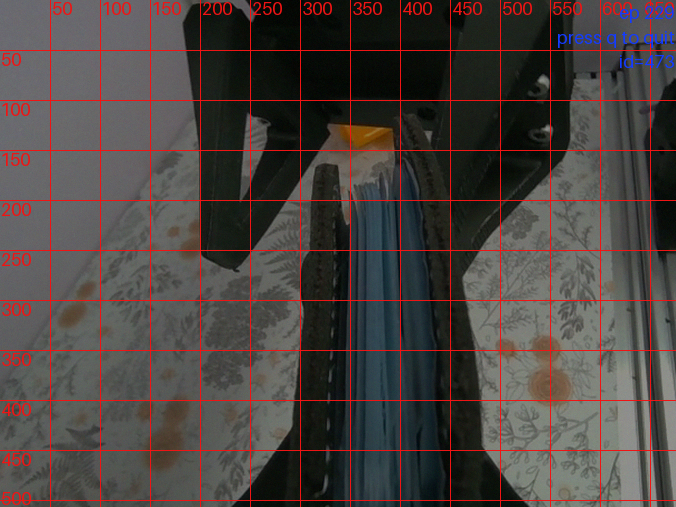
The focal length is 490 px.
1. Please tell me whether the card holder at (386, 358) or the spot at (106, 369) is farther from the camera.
The spot at (106, 369).
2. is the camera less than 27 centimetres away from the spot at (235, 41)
Yes.
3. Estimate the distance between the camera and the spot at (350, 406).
5.4 centimetres.
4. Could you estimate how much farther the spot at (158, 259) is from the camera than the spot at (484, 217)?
56.7 centimetres.
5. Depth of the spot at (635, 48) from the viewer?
72.3 centimetres.
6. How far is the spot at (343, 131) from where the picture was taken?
73.9 centimetres.
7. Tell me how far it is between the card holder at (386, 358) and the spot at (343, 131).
71.2 centimetres.
